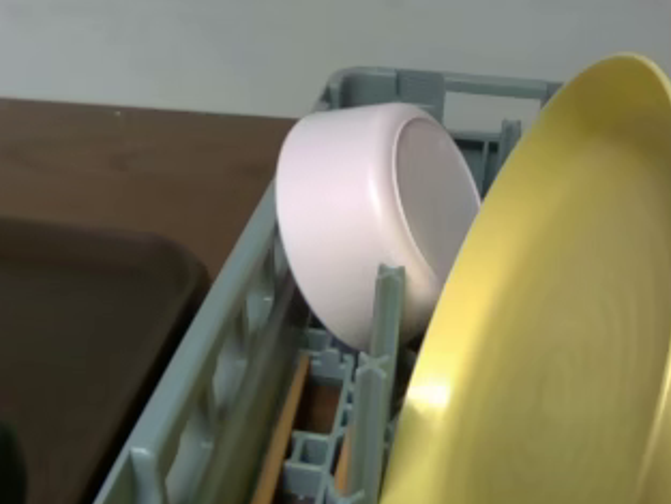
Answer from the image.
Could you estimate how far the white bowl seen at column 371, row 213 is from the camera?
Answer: 27.7 cm.
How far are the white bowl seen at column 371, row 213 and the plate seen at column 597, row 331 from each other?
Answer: It comes to 10.4 cm.
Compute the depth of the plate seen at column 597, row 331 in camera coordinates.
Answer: 20.5 cm from the camera.
